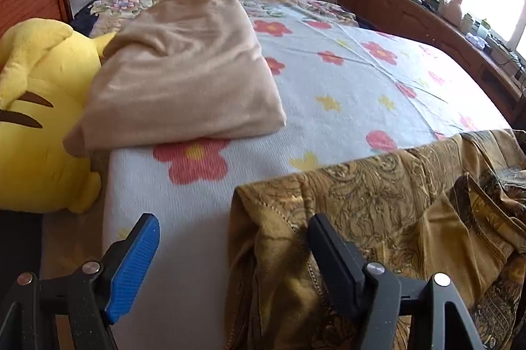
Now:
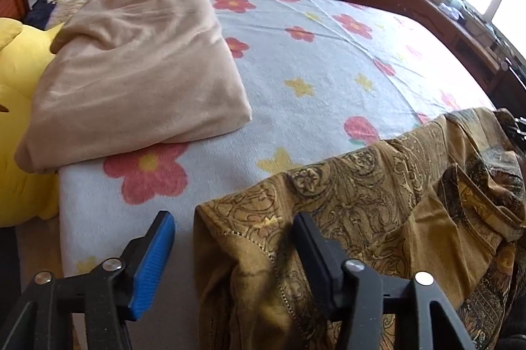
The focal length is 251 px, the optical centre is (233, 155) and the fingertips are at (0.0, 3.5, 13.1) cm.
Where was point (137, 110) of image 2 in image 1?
[189, 107]
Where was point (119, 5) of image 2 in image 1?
[170, 20]
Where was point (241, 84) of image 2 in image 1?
[278, 96]
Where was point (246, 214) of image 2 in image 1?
[275, 191]
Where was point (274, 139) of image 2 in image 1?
[304, 143]
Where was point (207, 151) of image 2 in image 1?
[246, 147]
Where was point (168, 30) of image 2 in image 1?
[215, 45]
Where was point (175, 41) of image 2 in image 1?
[222, 55]
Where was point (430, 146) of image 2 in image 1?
[445, 157]
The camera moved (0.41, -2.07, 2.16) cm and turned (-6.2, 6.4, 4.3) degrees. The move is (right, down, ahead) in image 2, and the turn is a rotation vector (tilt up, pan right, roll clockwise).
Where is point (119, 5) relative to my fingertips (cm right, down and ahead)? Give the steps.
In image 1: (170, 20)
Lens distortion: too large to triangulate
Estimated depth ≈ 19.4 cm
Right of the camera ≈ -11.1 cm
Down from the camera ≈ -14.6 cm
Offset = (right, down, depth) - fingertips = (-11.1, -14.6, 19.4) - (0.0, 3.5, 13.1) = (-11.1, -18.1, 6.3) cm
Would the fingertips close on that exact spot? no
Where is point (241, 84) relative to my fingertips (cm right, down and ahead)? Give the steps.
In image 1: (278, 96)
Lens distortion: small
With the camera's turn undone = (278, 96) rotated by (6.2, -6.4, -4.3) degrees = (245, 65)
Parallax in y = 65 - 84 = -19 px
Pixels from centre = 65 - 155 = -90 px
Depth = (focal length · move down - pixels from centre · move ahead) / parallax = (251 · (-2.07) - (-90) · 2.16) / (-19) = (-519.57 - (-194.4)) / (-19) = -325.17 / (-19) = 17.1 cm
Right of the camera = (x - centre x) · depth / focal length = (241 - 233) · 17.1 / 251 = 0.5 cm
Down from the camera = (y - centre y) · depth / focal length = (84 - 155) · 17.1 / 251 = -4.8 cm
Offset = (right, down, depth) - fingertips = (0.5, -4.8, 17.1) - (0.0, 3.5, 13.1) = (0.5, -8.3, 4.0) cm
Would the fingertips close on that exact spot? no
